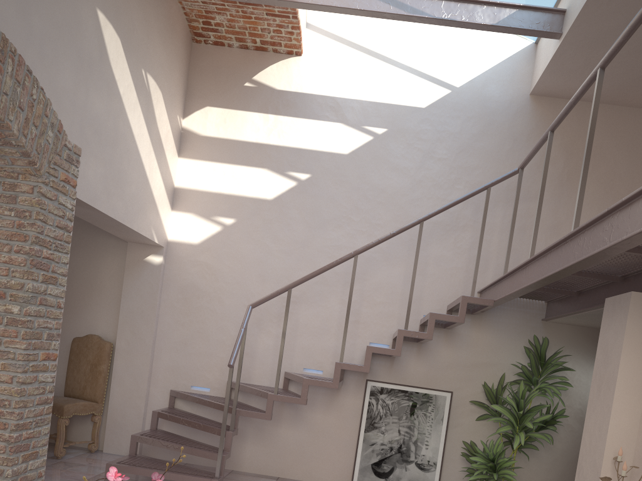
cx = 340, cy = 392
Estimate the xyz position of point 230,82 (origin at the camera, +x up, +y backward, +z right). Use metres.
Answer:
(3.20, -5.88, -1.14)

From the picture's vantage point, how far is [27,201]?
145 inches

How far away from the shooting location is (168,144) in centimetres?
564

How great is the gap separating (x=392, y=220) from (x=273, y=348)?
1.82 meters

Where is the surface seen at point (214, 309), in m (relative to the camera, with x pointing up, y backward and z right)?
(0.88, -6.01, -1.34)

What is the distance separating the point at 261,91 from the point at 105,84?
2.01 meters

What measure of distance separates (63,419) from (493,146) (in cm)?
505

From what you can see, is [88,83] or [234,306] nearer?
[88,83]

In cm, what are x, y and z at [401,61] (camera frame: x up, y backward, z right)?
(338, -579, 62)

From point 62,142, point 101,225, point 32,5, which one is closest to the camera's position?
point 32,5

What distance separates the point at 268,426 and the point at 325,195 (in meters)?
2.48

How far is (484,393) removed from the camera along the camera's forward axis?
5926 mm

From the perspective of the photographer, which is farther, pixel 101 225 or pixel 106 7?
pixel 101 225

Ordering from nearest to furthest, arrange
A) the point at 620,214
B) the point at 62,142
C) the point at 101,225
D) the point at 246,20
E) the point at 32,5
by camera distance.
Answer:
1. the point at 620,214
2. the point at 32,5
3. the point at 62,142
4. the point at 101,225
5. the point at 246,20

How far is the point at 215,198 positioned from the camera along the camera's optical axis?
5.95 metres

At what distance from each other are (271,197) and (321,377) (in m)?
1.97

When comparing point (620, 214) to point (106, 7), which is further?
point (106, 7)

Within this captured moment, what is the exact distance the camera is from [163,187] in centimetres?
567

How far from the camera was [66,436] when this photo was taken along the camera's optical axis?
616 cm

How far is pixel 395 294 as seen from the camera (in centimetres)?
592

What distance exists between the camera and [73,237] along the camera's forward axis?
6.04 meters

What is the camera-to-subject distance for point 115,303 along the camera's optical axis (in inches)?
239

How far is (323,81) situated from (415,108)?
0.99 m
